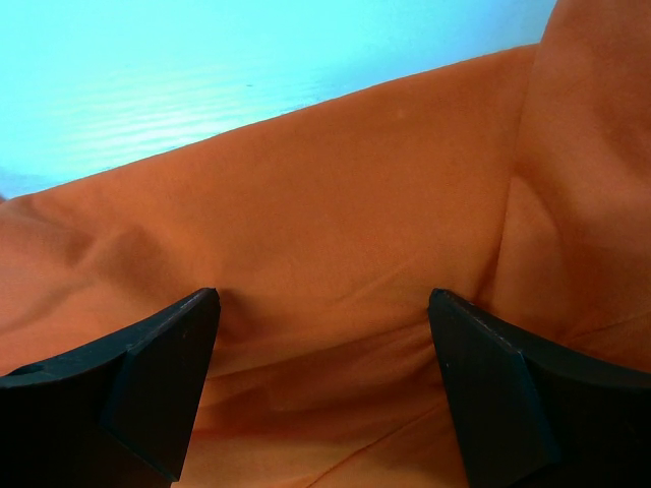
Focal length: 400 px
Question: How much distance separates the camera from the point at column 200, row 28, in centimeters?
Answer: 15.4

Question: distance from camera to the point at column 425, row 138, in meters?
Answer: 0.139

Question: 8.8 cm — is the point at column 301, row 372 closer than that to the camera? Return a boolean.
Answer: False

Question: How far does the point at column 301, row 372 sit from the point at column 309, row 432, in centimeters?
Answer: 2.2

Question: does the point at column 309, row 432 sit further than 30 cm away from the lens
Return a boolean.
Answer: False

